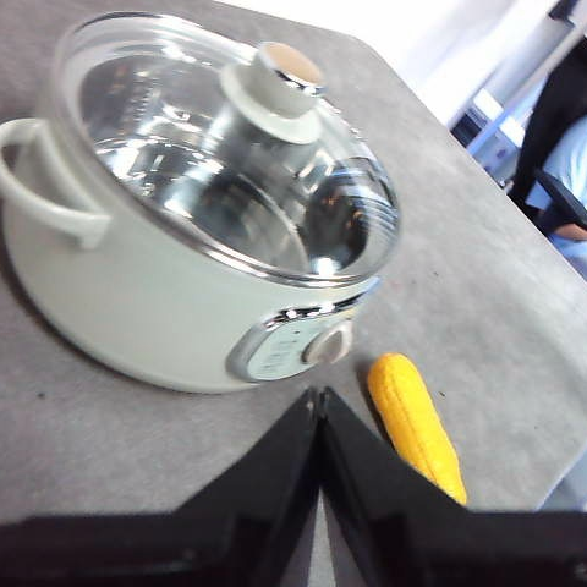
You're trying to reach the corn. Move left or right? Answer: Right
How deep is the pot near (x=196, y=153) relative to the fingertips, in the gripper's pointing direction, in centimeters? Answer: 35.3 cm
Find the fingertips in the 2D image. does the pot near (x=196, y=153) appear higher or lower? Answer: Higher
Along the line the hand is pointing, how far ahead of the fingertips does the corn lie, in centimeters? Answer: 28.4 cm
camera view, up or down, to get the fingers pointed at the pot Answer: Up
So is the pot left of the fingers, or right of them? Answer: Left
